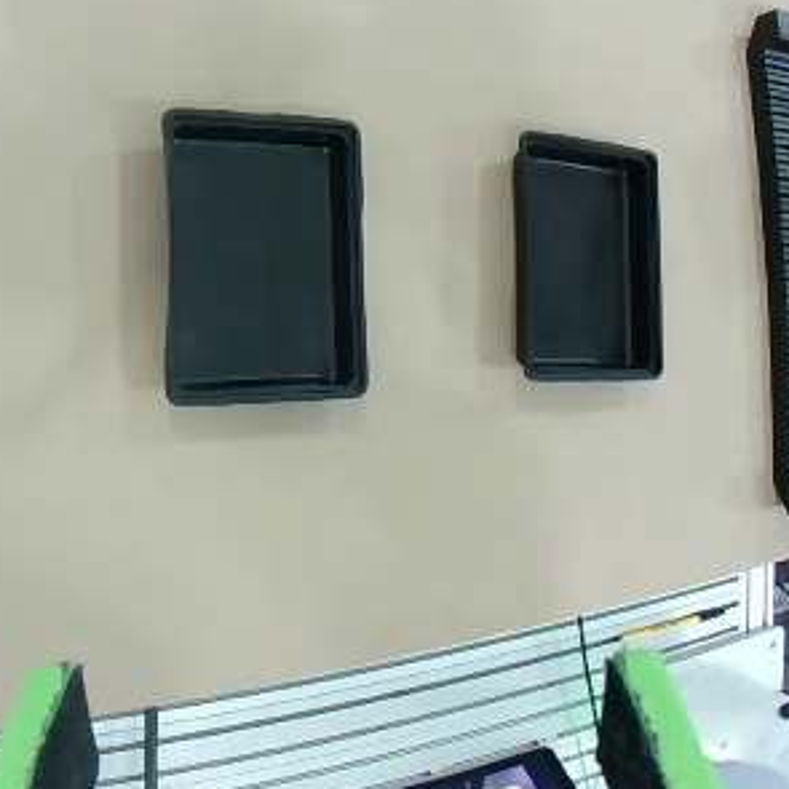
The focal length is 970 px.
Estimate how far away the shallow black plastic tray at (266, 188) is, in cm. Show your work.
Real size ≈ 12.9 cm
Edge pixels: (171, 258), (361, 256)
Apparent size = √((361 − 171)² + (258 − 256)²) = 190 px
Distance = focal length × real size / apparent size = 970 × 12.9 / 190 = 65.9 cm
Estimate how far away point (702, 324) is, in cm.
81.8
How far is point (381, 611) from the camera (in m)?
0.69
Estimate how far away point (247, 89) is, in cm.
64.5
